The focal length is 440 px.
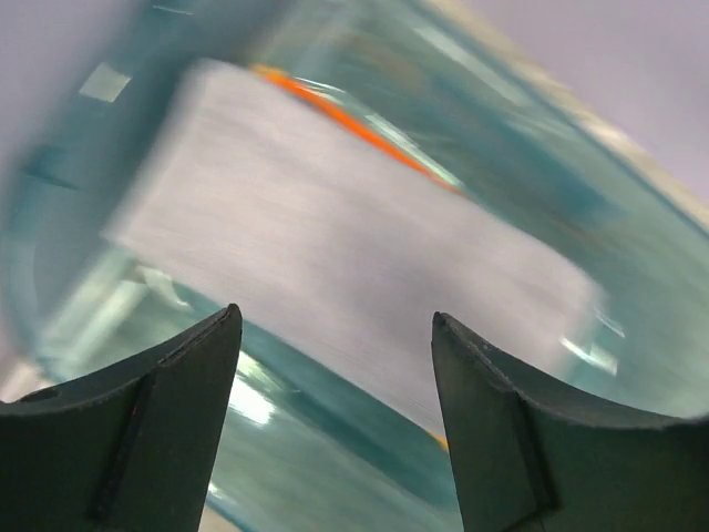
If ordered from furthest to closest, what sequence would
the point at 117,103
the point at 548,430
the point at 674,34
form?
the point at 674,34
the point at 117,103
the point at 548,430

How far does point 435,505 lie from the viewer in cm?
29.2

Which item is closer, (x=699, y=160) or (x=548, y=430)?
(x=548, y=430)

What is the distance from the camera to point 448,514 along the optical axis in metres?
0.292

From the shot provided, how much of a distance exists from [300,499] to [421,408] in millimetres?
115

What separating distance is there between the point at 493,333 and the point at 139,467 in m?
0.208

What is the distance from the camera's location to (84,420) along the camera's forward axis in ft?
0.209

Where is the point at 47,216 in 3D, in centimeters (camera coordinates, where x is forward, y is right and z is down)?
(24.4, -17.4, -3.0)

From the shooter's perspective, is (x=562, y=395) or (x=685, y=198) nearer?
(x=562, y=395)

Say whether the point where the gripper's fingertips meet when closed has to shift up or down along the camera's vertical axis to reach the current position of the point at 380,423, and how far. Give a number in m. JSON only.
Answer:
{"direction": "down", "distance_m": 0.086}

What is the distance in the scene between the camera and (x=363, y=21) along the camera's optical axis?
278 millimetres

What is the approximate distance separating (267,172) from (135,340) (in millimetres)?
147

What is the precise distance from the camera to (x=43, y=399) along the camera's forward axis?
7.2cm

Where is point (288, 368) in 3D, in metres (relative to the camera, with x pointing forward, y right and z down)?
(0.287, -0.043, 0.066)

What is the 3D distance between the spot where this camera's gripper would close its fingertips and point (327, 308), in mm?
95

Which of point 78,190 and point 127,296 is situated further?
point 127,296

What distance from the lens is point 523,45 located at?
11.12 inches

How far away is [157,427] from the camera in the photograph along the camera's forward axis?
87 mm

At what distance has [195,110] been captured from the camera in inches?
9.26

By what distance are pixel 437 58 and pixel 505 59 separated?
5.4 centimetres

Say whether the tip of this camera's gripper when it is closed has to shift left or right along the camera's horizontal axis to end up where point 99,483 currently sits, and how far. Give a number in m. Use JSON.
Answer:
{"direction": "left", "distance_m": 0.035}

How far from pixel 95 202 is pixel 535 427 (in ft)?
0.920

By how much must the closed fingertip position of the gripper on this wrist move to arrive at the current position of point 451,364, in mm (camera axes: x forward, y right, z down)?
(-28, 33, 9)

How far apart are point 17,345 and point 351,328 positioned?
226 millimetres

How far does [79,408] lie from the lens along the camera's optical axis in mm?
65

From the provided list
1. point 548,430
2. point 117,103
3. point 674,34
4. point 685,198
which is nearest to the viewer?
point 548,430

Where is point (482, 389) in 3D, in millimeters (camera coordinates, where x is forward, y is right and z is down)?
(91, 27, 26)
